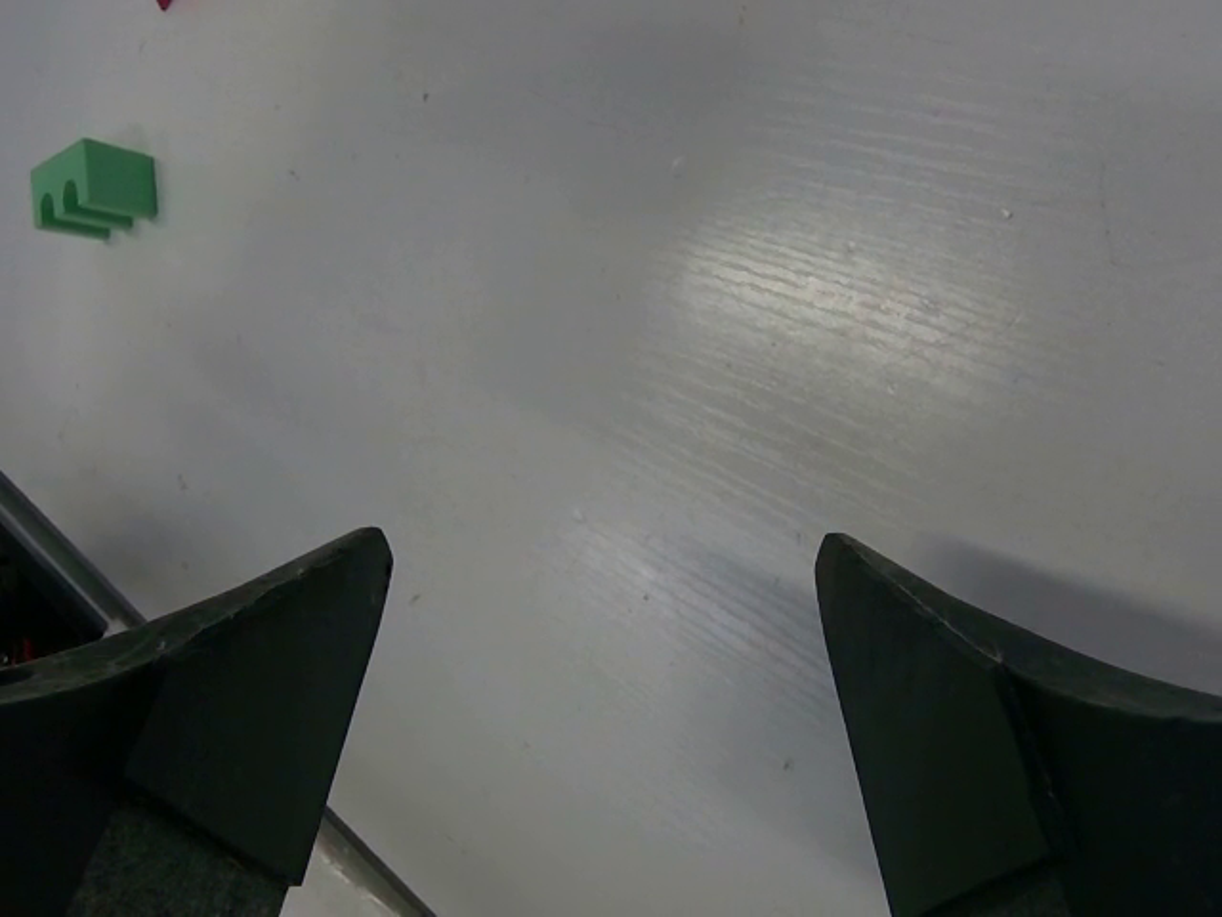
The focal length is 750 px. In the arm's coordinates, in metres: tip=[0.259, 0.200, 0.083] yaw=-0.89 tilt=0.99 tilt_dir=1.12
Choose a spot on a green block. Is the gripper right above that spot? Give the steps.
Green block: at (90, 190)
Where the gripper would land: (742, 521)
Offset right in the image ≈ -0.303 m
Offset up in the image ≈ 0.137 m
Image right, in the arm's axes = (cos(yaw), sin(yaw)) = (cos(-0.89), sin(-0.89)) = (0.629, -0.777)
Image up, in the arm's axes = (-sin(yaw), cos(yaw)) = (0.777, 0.629)
Move = offset right × image right + offset up × image up = -0.303 × (0.629, -0.777) + 0.137 × (0.777, 0.629) = (-0.084, 0.322) m
Target = tip + move = (0.259, 0.200) + (-0.084, 0.322) = (0.175, 0.522) m
Length of the move = √((-0.084)² + 0.322²) = 0.333 m
Lined up (within 0.02 m)? 0.333 ≥ 0.02, so no
